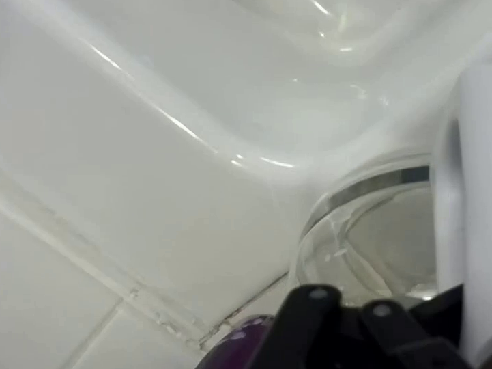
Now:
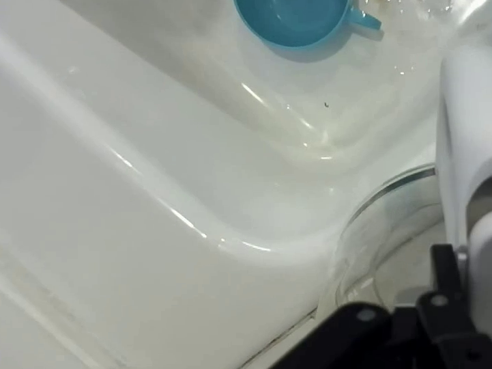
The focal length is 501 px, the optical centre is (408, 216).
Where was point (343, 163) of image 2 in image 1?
[365, 55]
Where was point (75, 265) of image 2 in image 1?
[77, 184]
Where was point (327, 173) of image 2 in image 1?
[347, 67]
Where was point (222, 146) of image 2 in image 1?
[226, 39]
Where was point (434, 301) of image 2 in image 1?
on the gripper
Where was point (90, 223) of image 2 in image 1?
[85, 138]
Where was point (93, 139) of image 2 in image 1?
[72, 37]
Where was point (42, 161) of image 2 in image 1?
[17, 65]
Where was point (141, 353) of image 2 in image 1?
[161, 274]
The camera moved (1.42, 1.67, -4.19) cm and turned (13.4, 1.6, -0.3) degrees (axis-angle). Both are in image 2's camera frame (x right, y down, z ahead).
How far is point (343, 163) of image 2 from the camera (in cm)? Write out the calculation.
Match in image 1: (365, 55)
Lens distortion: small
Corrected for the turn = (365, 55) rotated by (-13.4, -1.6, 0.3) degrees = (354, 177)
Disparity in y = 177 - 163 = 14 px
Pixels from centre = 177 - 216 = -39 px
Depth = (focal length × move down - pixels from centre × move ahead) / disparity = (501 × 1.67 - (-39) × (-4.19)) / 14 = (836.67 - 163.41) / 14 = 673.26 / 14 = 48.1 cm
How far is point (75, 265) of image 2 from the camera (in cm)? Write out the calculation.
Match in image 1: (77, 184)
Lens distortion: small
Corrected for the turn = (77, 184) rotated by (-13.4, -1.6, 0.3) degrees = (52, 301)
Disparity in y = 301 - 265 = 36 px
Pixels from centre = 301 - 216 = 85 px
Depth = (focal length × move down - pixels from centre × move ahead) / disparity = (501 × 1.67 - 85 × (-4.19)) / 36 = (836.67 - (-356.15)) / 36 = 1192.82 / 36 = 33.1 cm
